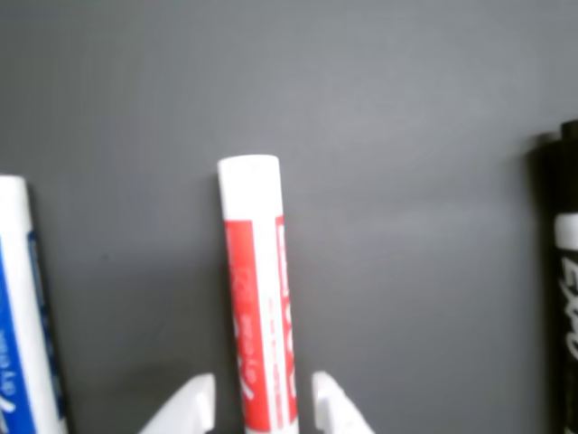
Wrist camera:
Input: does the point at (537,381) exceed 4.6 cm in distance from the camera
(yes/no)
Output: Yes
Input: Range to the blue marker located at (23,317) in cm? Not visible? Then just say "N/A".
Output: 9.2
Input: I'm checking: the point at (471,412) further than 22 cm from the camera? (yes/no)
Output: No
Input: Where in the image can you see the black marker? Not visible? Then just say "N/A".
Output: (569,290)
